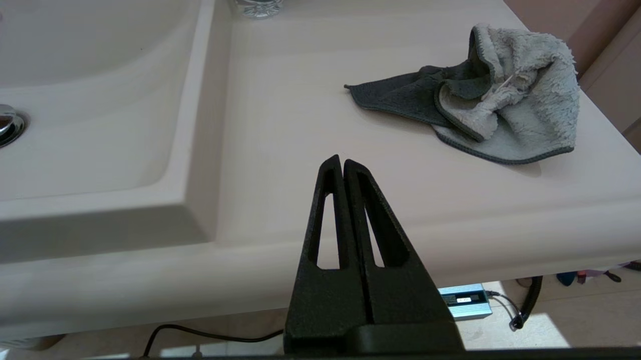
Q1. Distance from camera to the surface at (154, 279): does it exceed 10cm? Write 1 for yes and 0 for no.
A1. 1

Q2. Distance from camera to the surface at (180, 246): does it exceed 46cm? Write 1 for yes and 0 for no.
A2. 0

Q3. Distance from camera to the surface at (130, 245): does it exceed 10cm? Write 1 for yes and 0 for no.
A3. 1

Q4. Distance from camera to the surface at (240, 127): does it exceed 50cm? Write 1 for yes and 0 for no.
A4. 0

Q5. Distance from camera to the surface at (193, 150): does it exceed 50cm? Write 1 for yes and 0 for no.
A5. 0

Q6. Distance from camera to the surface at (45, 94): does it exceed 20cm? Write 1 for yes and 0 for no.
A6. 1

